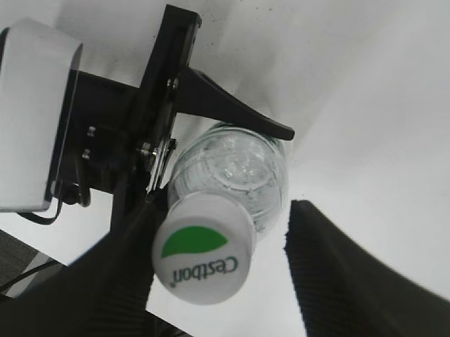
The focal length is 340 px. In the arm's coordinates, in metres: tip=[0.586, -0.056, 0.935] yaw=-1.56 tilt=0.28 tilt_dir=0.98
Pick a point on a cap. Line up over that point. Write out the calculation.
Cap: pixel (204, 247)
Where the gripper would land: (223, 227)
Offset right in the picture ≈ -0.002 m
Offset up in the picture ≈ 0.001 m
Picture right, in the arm's axes = (cos(yaw), sin(yaw)) = (cos(-1.56), sin(-1.56)) = (0.011, -1.000)
Picture up, in the arm's axes = (-sin(yaw), cos(yaw)) = (1.000, 0.011)
Move = offset right × picture right + offset up × picture up = -0.002 × (0.011, -1.000) + 0.001 × (1.000, 0.011) = (0.001, 0.002) m
Goal = tip + move = (0.586, -0.056) + (0.001, 0.002) = (0.587, -0.054) m
Length of the move = √(0.001² + 0.002²) = 0.002 m
Lined up before the move (within 0.02 m)? 0.002 < 0.02, so yes
